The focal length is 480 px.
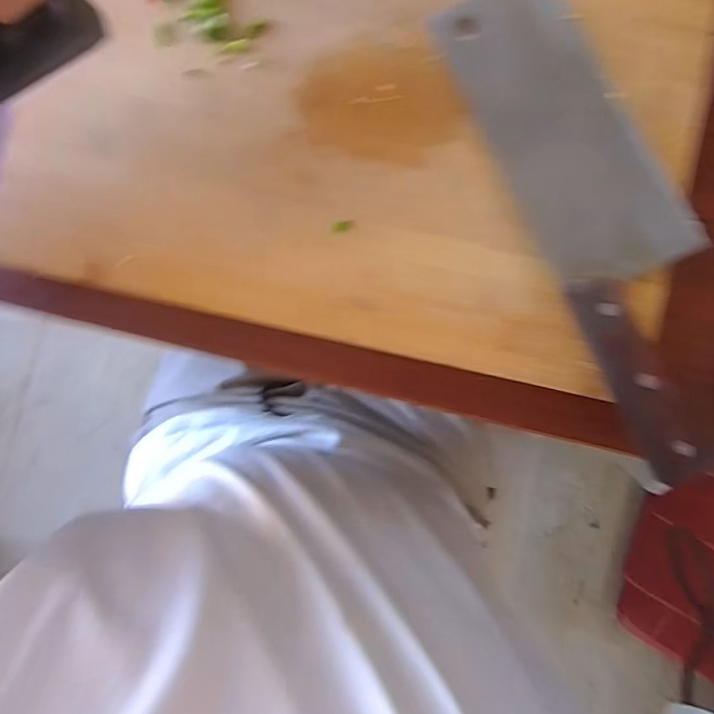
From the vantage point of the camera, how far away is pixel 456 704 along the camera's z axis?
0.767 feet

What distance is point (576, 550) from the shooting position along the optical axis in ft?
3.622

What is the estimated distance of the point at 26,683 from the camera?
0.184 m

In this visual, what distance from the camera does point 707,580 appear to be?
99.3cm

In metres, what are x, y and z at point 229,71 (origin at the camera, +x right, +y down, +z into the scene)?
(-0.077, -0.172, 0.274)

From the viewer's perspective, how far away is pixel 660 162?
26.0 cm

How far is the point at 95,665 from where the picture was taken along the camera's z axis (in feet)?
0.654

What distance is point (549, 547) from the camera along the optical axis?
1.092 metres

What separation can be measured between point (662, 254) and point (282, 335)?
0.734 ft

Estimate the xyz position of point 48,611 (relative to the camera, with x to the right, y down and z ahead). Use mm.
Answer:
(-122, 100, 209)

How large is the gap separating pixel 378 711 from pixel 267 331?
0.622 ft

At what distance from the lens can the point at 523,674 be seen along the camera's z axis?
0.280 meters

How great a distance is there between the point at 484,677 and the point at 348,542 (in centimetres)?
10.1

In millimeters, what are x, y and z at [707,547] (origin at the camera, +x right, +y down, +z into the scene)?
(707, 378, 993)

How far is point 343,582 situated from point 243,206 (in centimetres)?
22.2

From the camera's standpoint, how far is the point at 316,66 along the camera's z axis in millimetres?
272

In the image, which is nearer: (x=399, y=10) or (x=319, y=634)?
(x=319, y=634)

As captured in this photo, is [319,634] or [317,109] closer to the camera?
[319,634]

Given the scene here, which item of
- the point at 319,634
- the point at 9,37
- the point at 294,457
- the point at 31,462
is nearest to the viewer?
the point at 9,37

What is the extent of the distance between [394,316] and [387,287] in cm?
1.7

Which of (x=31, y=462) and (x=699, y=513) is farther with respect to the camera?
(x=31, y=462)

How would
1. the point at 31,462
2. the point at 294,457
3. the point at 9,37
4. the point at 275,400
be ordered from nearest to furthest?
1. the point at 9,37
2. the point at 294,457
3. the point at 275,400
4. the point at 31,462

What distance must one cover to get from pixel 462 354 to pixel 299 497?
0.517 ft
